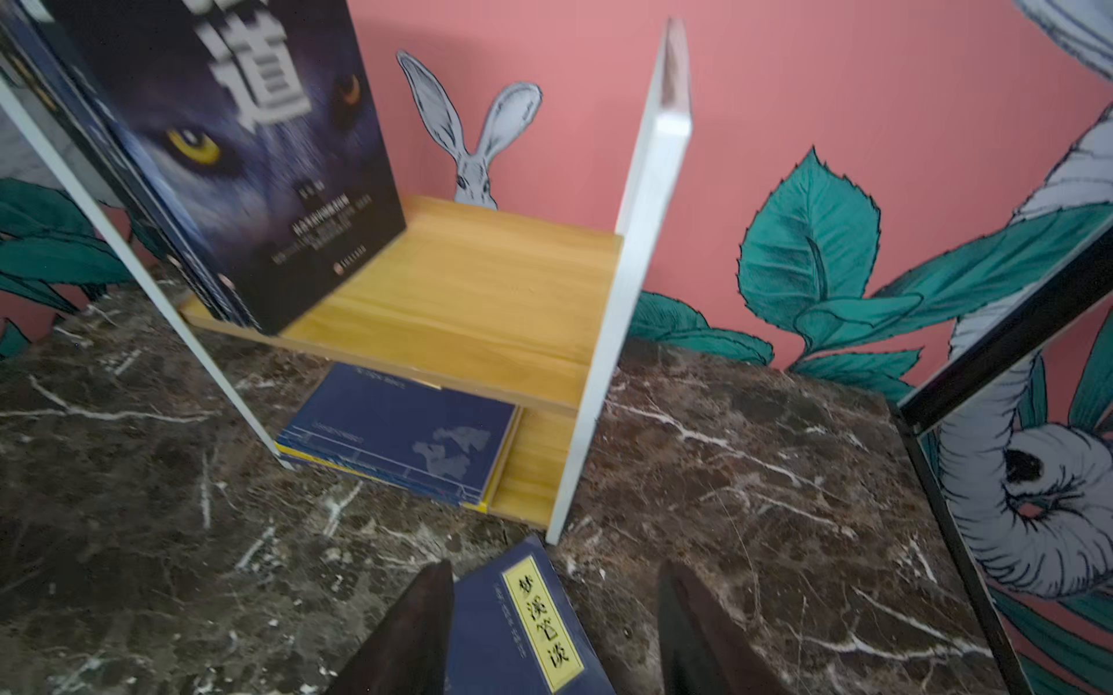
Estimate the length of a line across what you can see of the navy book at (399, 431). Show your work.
Actual size ≈ 19.6 cm
Edges: (302, 407), (504, 458)
Size in the image = √((504 − 302)² + (458 − 407)²) = 208 px
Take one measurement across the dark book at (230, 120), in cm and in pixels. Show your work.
Actual size ≈ 14.4 cm
Edges: (144, 177), (355, 38)
Size in the image = √((355 − 144)² + (177 − 38)²) = 253 px
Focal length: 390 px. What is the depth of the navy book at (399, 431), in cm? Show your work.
Distance from the camera = focal length × actual size ÷ size in the image = 390 × 19.6 ÷ 208 = 36.8 cm
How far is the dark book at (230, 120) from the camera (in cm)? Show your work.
Distance from the camera = focal length × actual size ÷ size in the image = 390 × 14.4 ÷ 253 = 22.2 cm
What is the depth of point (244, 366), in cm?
49.9
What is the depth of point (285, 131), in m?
0.230
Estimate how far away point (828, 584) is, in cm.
38.3
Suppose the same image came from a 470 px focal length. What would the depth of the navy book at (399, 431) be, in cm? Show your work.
Distance from the camera = focal length × actual size ÷ size in the image = 470 × 19.6 ÷ 208 = 44.3 cm
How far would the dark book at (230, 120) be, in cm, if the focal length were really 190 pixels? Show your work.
Distance from the camera = focal length × actual size ÷ size in the image = 190 × 14.4 ÷ 253 = 10.8 cm
